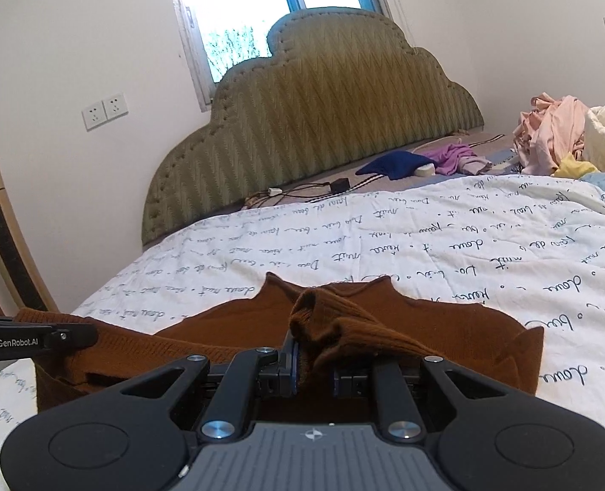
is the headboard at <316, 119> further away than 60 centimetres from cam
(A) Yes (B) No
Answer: A
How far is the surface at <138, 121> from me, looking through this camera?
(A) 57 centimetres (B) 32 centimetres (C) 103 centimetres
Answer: C
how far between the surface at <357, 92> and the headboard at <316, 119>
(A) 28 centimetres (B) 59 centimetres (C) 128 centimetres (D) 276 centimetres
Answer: A
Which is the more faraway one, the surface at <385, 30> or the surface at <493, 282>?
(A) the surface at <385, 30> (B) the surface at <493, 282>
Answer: A
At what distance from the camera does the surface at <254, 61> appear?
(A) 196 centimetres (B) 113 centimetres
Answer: B
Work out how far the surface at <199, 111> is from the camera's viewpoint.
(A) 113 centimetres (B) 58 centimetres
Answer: A
